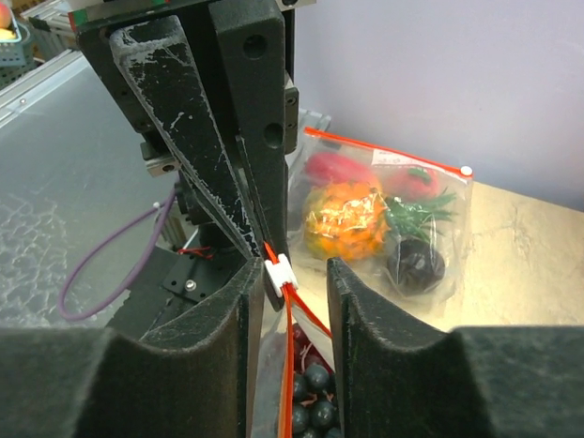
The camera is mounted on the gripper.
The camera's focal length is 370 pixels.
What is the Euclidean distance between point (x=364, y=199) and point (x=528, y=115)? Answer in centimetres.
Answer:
Roughly 29 centimetres.
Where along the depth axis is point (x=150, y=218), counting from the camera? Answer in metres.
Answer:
Its depth is about 0.51 metres.
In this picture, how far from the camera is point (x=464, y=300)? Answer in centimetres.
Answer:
Point (x=464, y=300) sits about 44 centimetres away.
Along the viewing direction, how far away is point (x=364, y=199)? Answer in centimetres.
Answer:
Roughly 42 centimetres.
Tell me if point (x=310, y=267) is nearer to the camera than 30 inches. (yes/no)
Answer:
Yes
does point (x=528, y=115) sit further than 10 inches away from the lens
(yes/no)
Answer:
Yes
